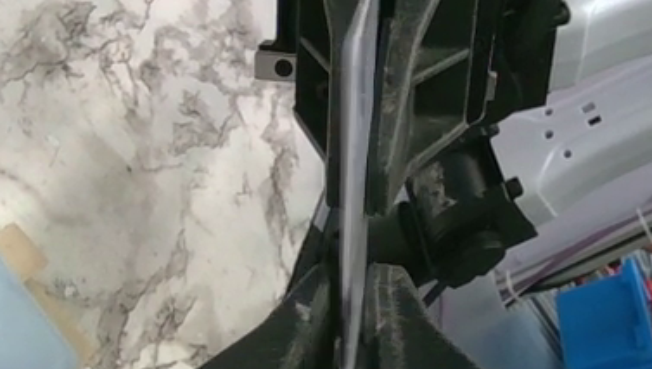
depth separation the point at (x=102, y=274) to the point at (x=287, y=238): 16.1 cm
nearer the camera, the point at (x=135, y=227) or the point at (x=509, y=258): The point at (x=135, y=227)
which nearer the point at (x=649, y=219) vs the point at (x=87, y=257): The point at (x=87, y=257)
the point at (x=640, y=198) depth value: 81.0 cm
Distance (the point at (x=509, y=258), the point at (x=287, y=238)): 43.3 cm
